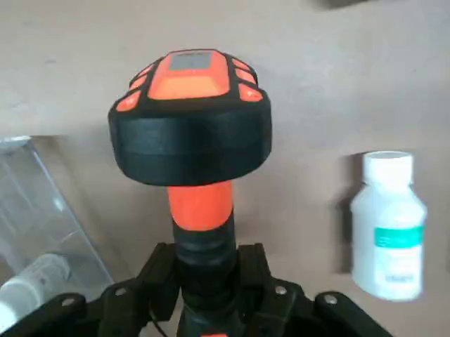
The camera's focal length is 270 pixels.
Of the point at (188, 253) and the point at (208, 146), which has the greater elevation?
the point at (208, 146)
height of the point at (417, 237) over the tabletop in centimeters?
roughly 4.0 cm
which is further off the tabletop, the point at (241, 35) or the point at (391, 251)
the point at (391, 251)
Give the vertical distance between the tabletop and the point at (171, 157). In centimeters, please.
roughly 12.7 cm
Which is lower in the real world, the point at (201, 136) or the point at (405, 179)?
the point at (405, 179)
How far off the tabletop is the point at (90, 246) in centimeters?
roughly 0.0 cm
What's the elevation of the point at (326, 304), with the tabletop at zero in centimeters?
roughly 12.5 cm
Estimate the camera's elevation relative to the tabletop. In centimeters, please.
roughly 20.5 cm
